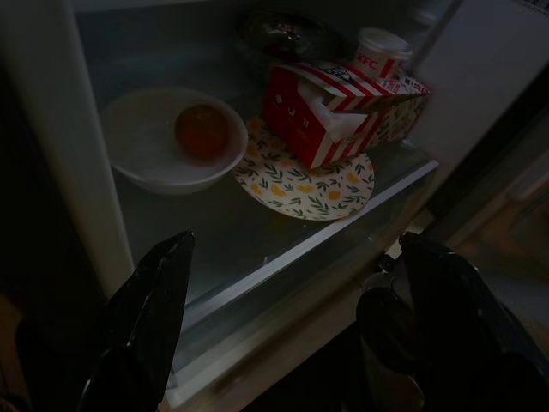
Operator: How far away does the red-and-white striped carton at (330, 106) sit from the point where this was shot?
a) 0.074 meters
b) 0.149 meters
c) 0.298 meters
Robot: c
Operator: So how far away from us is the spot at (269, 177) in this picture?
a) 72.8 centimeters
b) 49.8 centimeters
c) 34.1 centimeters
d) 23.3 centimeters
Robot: c
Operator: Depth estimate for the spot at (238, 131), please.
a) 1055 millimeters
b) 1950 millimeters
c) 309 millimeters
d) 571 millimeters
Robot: c
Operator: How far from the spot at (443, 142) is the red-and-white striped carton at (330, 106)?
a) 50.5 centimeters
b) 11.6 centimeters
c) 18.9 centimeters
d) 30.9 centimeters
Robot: c
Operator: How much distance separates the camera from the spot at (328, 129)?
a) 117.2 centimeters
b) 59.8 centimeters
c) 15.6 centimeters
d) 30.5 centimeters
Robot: d
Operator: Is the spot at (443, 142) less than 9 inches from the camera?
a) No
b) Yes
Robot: a
